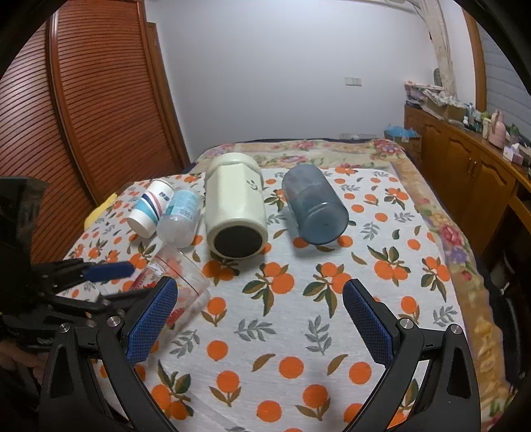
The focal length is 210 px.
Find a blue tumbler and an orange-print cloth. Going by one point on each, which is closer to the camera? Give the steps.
Blue tumbler: pixel (319, 213), depth ≈ 21.5 cm
Orange-print cloth: pixel (273, 353), depth ≈ 15.4 cm
Comparison: 15.4 < 21.5
Closer to the camera: orange-print cloth
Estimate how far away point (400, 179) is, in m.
0.80
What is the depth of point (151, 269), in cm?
17.0
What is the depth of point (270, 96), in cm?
181.0
